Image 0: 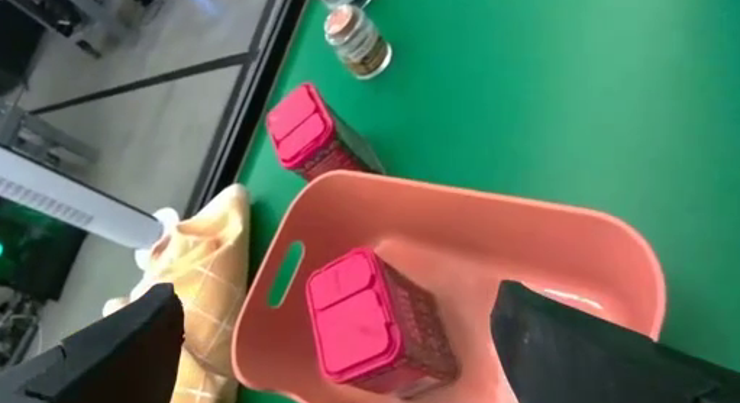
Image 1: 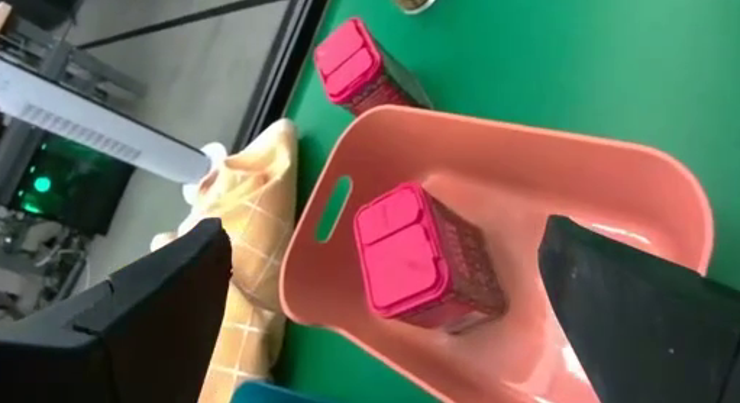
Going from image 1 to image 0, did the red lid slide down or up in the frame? Down.
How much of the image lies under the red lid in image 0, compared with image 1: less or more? Less.
